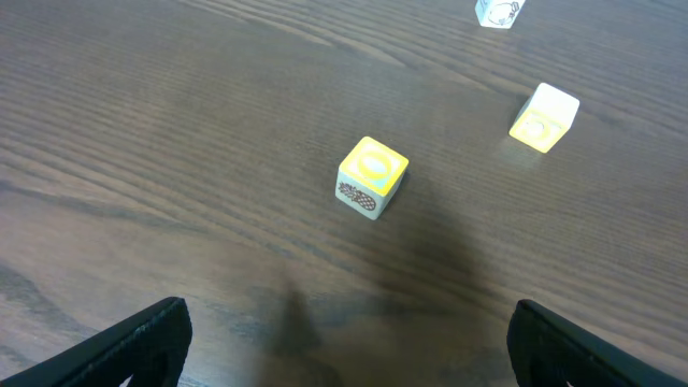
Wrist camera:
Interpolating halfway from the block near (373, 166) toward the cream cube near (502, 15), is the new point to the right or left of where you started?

right

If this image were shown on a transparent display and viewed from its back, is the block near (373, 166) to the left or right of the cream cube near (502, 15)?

right

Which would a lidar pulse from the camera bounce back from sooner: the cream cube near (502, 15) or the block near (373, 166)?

the block

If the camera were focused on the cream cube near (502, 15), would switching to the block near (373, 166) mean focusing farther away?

no

